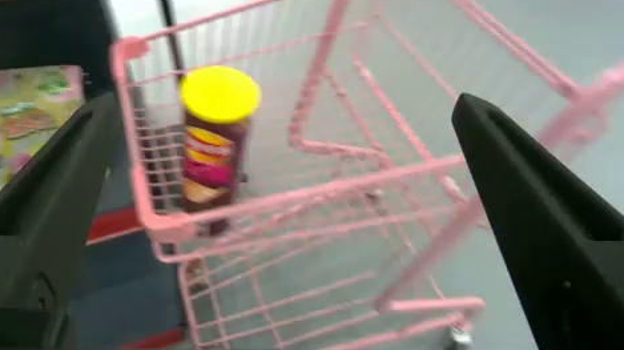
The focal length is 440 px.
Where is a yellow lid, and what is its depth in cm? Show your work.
Pixel: (220, 92)
Endpoints: (181, 94), (260, 94)
Size in the image = 260 - 181 = 79 px
Actual size ≈ 6.9 cm
Distance from the camera = focal length · actual size / size in the image = 440 · 6.9 / 79 = 38.4 cm
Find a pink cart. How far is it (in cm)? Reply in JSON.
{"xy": [314, 278], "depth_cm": 107.5}
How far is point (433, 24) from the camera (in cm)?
200.5
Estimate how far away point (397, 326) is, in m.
1.01
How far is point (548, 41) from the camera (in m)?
1.89
